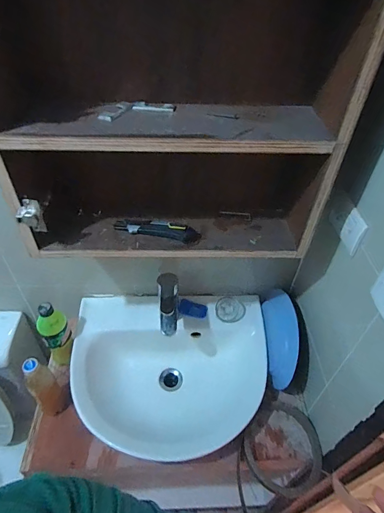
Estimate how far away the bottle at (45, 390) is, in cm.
72.4
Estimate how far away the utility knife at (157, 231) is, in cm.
61.5
